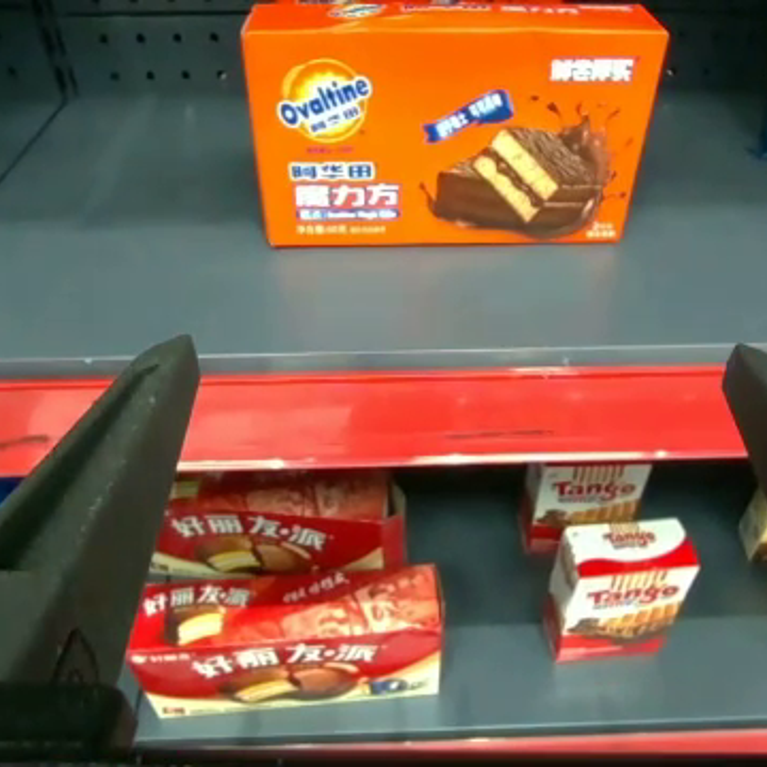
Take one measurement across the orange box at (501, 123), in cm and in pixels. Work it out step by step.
Physical size ≈ 17.4 cm
Edge pixels: (252, 123), (646, 123)
Size in the image = 646 − 252 = 394 px
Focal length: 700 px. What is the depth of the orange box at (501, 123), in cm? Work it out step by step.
Depth = focal length × physical size ÷ size in the image = 700 × 17.4 ÷ 394 = 30.9 cm
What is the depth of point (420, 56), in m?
0.288
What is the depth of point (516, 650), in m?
0.612
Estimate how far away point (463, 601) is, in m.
0.642
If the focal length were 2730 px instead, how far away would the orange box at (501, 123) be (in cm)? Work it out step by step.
Depth = focal length × physical size ÷ size in the image = 2730 × 17.4 ÷ 394 = 120.6 cm
